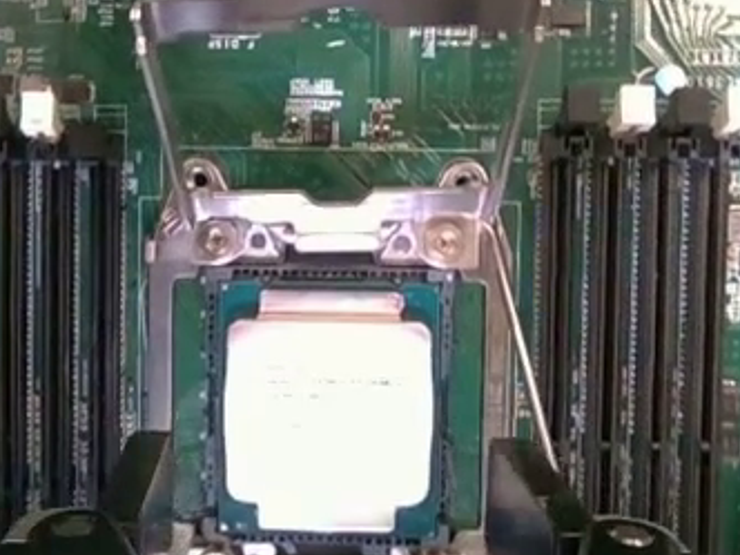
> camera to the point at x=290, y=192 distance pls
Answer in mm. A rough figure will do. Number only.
177
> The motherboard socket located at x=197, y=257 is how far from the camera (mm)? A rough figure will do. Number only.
181
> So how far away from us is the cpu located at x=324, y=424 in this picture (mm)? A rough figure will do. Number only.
184
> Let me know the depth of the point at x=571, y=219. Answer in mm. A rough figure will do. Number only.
189
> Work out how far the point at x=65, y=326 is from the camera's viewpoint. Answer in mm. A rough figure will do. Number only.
183
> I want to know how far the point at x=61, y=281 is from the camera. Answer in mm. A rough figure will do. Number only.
182
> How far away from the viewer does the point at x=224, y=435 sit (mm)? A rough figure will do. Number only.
183
